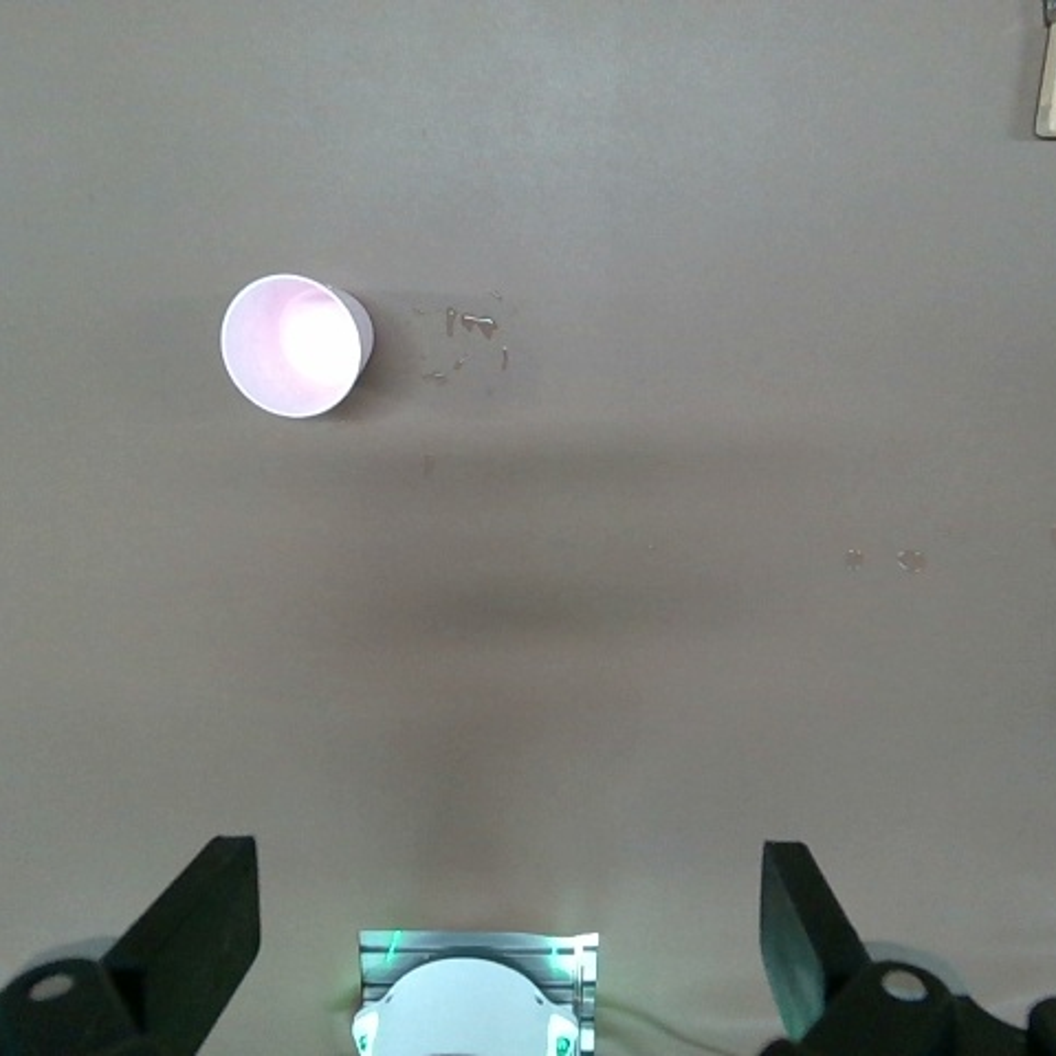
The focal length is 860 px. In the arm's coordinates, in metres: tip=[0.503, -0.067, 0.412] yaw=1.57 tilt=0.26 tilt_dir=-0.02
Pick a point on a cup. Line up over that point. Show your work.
Cup: pixel (293, 339)
Where the gripper would land: (553, 412)
Gap right in the image: about -0.159 m
Gap up in the image: about 0.053 m
Image right, in the arm's axes = (cos(yaw), sin(yaw)) = (cos(1.57), sin(1.57)) = (0.001, 1.000)
Image up, in the arm's axes = (-sin(yaw), cos(yaw)) = (-1.000, 0.001)
Move = gap right * image right + gap up * image up = -0.159 * (0.001, 1.000) + 0.053 * (-1.000, 0.001) = (-0.053, -0.159) m
New position = tip + move = (0.503, -0.067) + (-0.053, -0.159) = (0.450, -0.226) m
Distance to move = sqrt((-0.053)^2 + (-0.159)^2) = 0.168 m
Lined up already (within 0.02 m)? 0.168 >= 0.02, so no
